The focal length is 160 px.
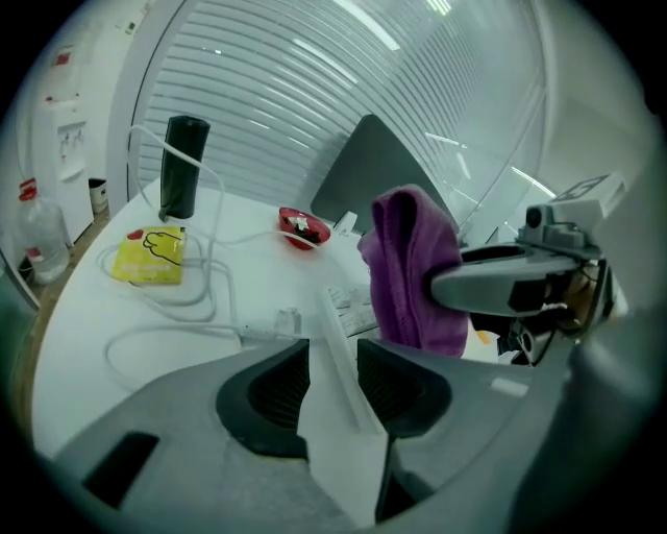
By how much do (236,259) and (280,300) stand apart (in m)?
0.07

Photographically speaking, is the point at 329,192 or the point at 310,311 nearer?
the point at 310,311

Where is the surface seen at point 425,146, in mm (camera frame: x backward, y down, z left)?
(-361, -350, -268)

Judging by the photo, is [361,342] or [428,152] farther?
[428,152]

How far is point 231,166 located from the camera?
9.58 inches

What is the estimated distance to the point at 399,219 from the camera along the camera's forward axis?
9.0 centimetres

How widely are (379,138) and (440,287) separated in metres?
0.32

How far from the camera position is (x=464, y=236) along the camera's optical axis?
88.2 cm

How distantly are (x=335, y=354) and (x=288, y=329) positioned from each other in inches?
1.92

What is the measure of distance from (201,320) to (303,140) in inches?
13.45

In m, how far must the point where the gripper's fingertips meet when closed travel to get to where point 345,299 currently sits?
0.04

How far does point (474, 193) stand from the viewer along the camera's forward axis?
59.9cm

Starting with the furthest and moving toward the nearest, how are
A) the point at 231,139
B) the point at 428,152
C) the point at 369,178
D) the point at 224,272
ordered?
the point at 428,152 > the point at 369,178 > the point at 231,139 > the point at 224,272

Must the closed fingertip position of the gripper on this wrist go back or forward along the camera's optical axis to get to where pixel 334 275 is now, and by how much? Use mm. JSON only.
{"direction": "forward", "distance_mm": 135}

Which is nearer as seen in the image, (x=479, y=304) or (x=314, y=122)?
(x=479, y=304)

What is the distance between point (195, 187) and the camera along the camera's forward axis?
0.468 ft

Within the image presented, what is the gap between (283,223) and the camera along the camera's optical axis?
0.759ft

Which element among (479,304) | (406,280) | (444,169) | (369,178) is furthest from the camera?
(444,169)

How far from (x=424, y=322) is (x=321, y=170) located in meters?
0.35

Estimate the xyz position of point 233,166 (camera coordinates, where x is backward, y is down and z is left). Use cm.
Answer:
(-24.5, -19.1, 19.5)

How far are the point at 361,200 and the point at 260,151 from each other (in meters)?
0.24

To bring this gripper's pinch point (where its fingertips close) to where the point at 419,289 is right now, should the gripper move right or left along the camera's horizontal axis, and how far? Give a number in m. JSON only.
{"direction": "right", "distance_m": 0.049}

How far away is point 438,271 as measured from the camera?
0.09 metres

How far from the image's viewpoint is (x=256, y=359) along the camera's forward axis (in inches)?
2.90

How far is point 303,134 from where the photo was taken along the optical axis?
10.08 inches

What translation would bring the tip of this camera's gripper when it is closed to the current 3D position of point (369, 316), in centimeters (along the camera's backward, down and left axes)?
(-4.4, -0.1, -2.7)

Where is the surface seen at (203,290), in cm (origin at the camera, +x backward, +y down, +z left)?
(-11.1, 2.2, 11.2)
